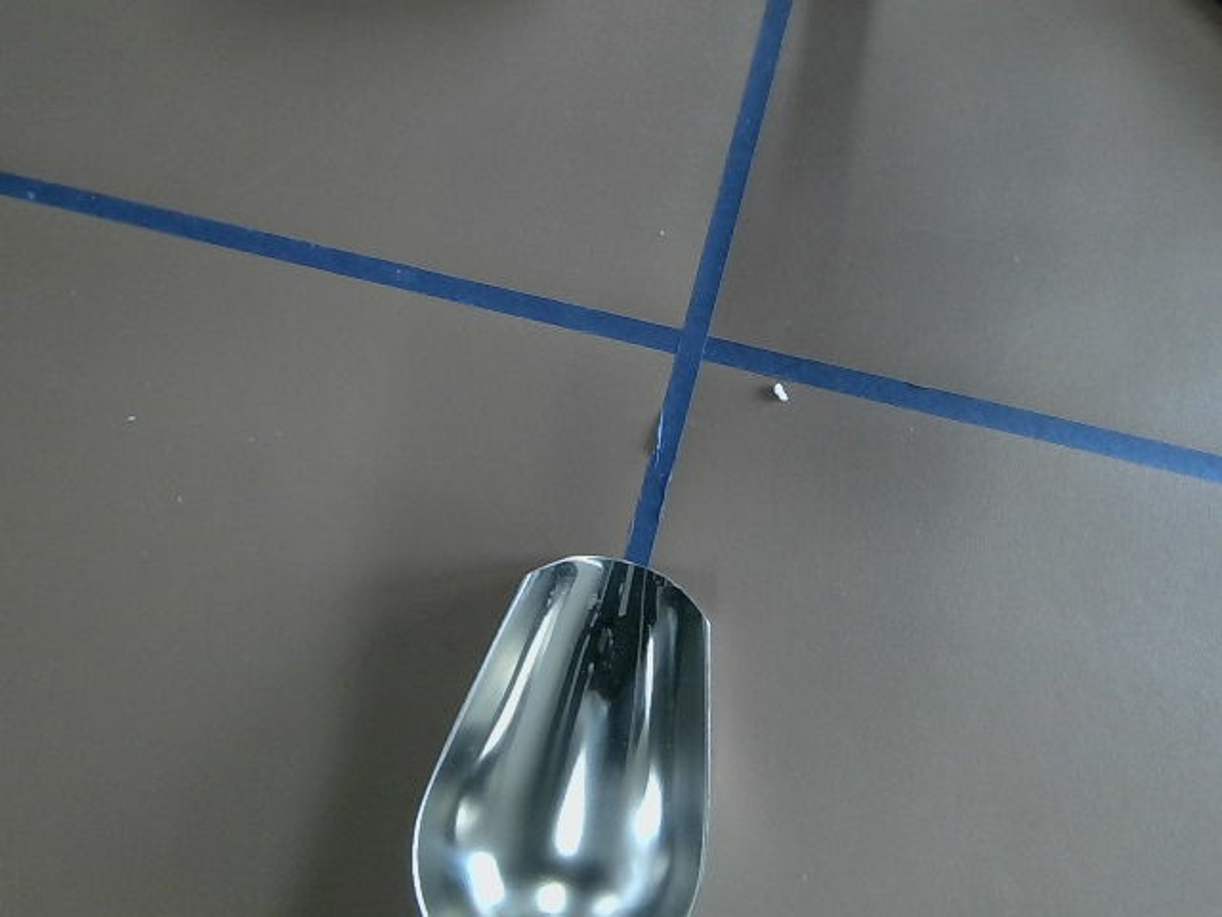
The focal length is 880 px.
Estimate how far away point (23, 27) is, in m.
0.383
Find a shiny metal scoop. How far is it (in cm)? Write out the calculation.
Location: (566, 797)
Edges: (449, 737), (707, 737)
Span in the image = 707 − 449 = 258 px
Actual span ≈ 9.2 cm
Depth = focal length × actual span / span in the image = 880 × 9.2 / 258 = 31.4 cm
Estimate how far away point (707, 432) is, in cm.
34.6
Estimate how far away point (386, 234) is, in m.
0.363
